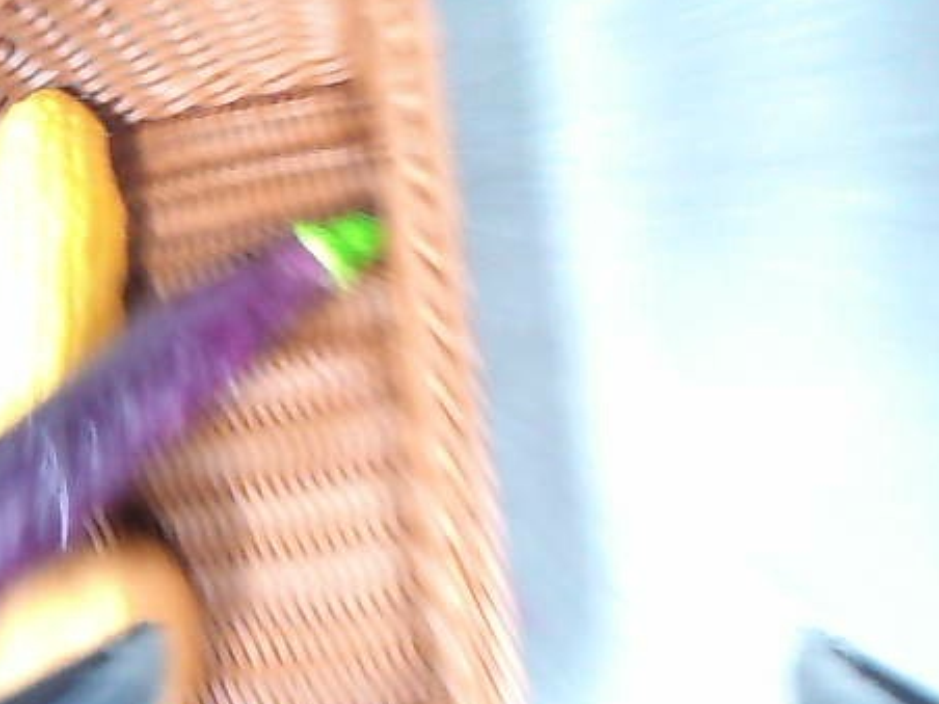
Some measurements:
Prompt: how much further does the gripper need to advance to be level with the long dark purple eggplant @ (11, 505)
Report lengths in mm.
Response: 113 mm.

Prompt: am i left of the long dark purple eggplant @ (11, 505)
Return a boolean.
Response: False

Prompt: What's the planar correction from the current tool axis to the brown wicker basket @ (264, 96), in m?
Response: Left: 0.08 m, up: 0.07 m.

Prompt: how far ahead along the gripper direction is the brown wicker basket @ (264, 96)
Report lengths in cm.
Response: 22 cm.

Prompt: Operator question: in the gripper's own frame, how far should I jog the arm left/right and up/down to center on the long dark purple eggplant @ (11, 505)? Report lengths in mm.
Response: Left: 128 mm, down: 27 mm.

